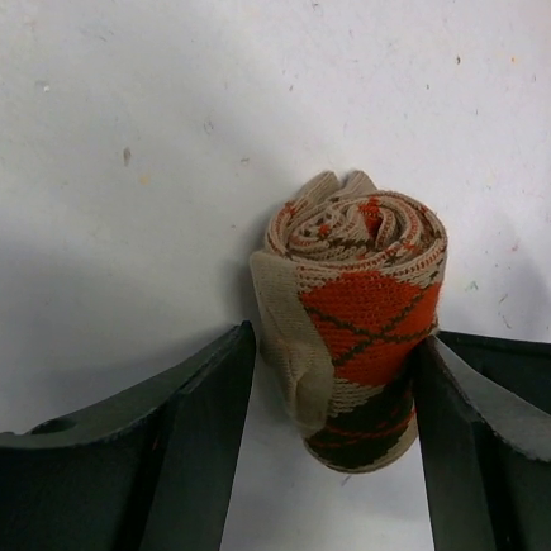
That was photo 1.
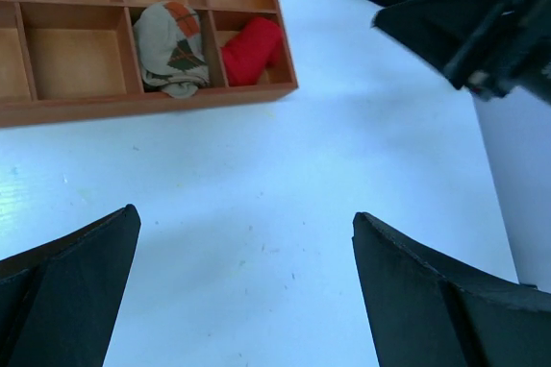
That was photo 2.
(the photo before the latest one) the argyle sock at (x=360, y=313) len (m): 0.098
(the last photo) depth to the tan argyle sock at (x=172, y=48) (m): 0.329
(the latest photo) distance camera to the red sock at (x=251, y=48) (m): 0.397
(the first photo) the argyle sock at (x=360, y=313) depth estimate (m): 0.126
